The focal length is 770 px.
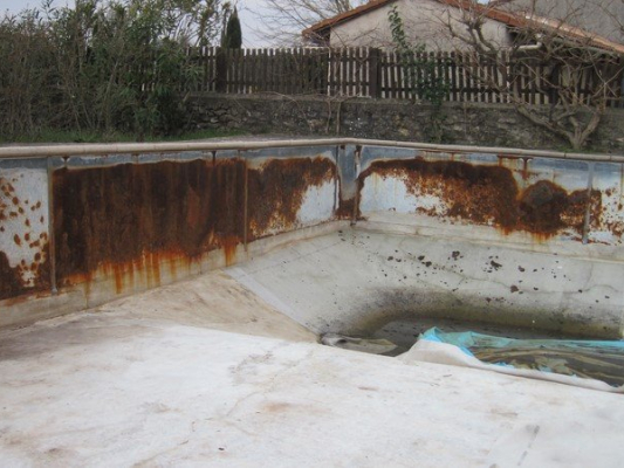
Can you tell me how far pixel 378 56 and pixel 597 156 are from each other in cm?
571

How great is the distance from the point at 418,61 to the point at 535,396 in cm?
968

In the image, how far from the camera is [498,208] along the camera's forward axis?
9.23m

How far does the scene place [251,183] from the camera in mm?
7759

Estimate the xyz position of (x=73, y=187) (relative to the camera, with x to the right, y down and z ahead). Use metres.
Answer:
(-1.70, -0.33, 5.42)

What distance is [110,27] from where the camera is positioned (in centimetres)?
1354

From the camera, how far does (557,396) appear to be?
3972 mm

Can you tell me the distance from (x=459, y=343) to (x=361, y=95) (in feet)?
25.8

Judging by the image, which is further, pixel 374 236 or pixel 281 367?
pixel 374 236

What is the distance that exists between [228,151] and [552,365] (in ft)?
11.4

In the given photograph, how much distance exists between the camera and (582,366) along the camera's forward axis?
5.92 meters

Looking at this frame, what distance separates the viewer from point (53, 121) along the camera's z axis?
12.1m

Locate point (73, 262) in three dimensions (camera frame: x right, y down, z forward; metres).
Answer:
(-1.72, 0.21, 5.47)

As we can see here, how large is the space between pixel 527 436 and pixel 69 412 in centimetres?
212

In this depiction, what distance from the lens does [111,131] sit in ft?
41.3

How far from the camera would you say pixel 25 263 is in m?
5.07

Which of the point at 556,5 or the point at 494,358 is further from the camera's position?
the point at 556,5

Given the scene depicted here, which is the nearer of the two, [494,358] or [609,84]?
[494,358]

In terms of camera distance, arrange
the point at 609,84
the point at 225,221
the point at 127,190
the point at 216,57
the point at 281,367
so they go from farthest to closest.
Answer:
1. the point at 216,57
2. the point at 609,84
3. the point at 225,221
4. the point at 127,190
5. the point at 281,367

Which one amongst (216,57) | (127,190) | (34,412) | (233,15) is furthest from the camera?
(233,15)

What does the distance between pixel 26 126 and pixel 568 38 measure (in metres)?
8.48

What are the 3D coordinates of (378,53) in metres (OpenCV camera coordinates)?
(1.18, -3.20, 13.54)

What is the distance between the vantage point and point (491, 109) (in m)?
12.1
